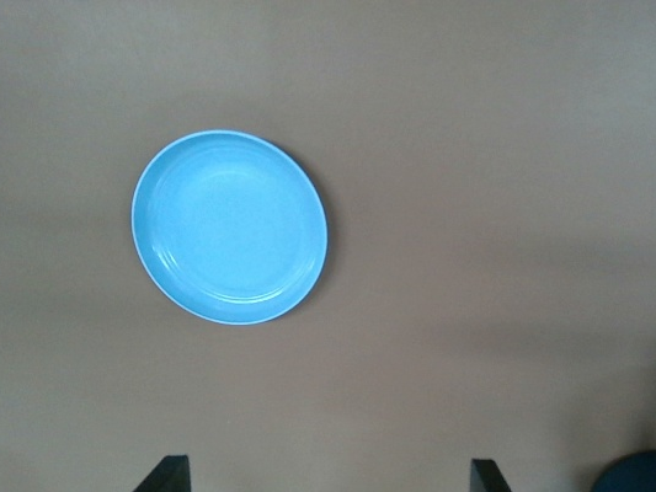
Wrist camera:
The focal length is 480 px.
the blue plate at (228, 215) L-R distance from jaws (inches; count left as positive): 5
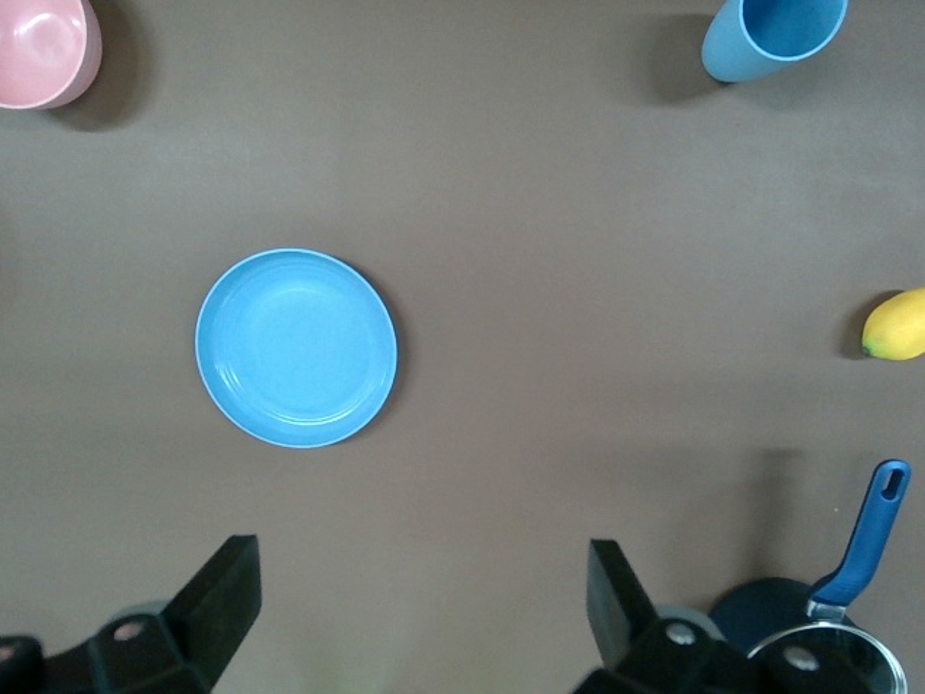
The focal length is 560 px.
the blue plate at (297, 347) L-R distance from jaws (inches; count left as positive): 6
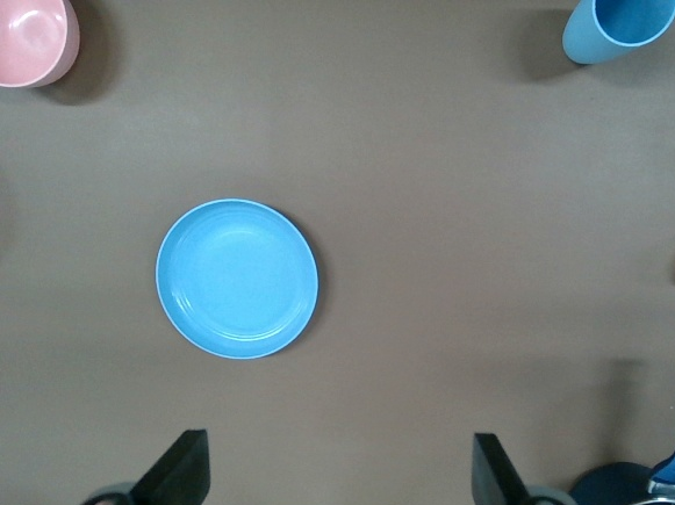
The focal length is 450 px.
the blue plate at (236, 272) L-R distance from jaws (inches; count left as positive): 6
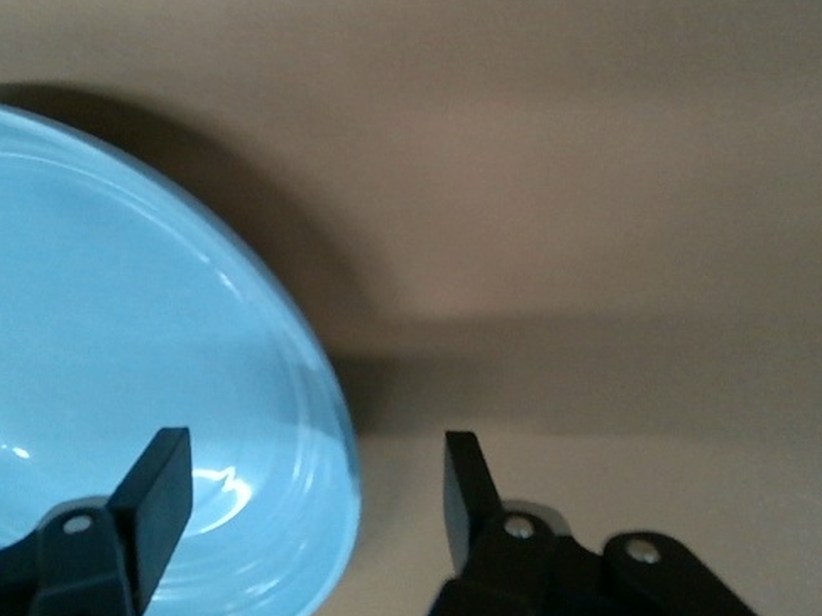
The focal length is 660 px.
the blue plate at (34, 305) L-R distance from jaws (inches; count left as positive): 3
